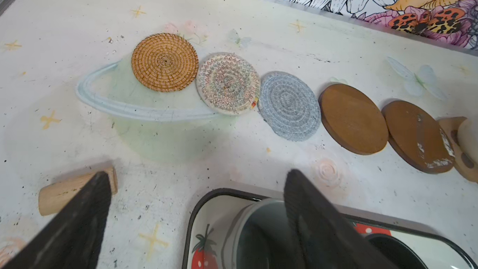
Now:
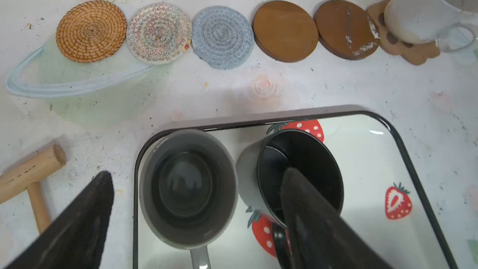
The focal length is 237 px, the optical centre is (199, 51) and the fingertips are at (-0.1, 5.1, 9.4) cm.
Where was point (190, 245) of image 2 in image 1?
out of view
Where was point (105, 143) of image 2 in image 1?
[158, 182]
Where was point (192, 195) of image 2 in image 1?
out of view
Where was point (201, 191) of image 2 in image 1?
out of view
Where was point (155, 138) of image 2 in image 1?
[213, 195]
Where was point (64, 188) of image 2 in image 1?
[108, 220]
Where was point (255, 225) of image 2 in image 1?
out of view
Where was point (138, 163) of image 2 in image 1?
[193, 218]
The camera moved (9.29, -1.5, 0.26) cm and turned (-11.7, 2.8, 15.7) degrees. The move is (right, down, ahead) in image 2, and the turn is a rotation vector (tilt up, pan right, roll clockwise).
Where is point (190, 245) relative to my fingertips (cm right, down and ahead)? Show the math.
Same point in image 1: out of view, so can't triangulate
Estimated depth ≈ 17.4 cm
Right of the camera ≈ -0.6 cm
Down from the camera ≈ 13.4 cm
From the fingertips = (right, down, depth) − fingertips = (-0.6, 13.4, 17.4) − (-0.1, 5.1, 9.4) = (-0.5, 8.3, 8.0) cm
Between the fingers? no
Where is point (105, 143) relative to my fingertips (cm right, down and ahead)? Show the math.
Same point in image 1: (158, 182)
Lens distortion: small
With the camera's turn undone = (158, 182) rotated by (11.7, -2.8, -15.7) degrees = (178, 133)
Disparity in x = 178 − 105 = 73 px
Pixels from centre = 178 − 199 = -21 px
Depth = (focal length × move right − pixels from centre × move ahead) ÷ disparity = (237 × 9.29 − (-21) × 0.26) ÷ 73 = (2201.73 − (-5.46)) ÷ 73 = 2207.19 ÷ 73 = 30.2 cm
Right of the camera ≈ -12.1 cm
Down from the camera ≈ 11.1 cm
From the fingertips = (right, down, depth) − fingertips = (-12.1, 11.1, 30.2) − (-0.1, 5.1, 9.4) = (-12.0, 6.0, 20.8) cm
Between the fingers? no
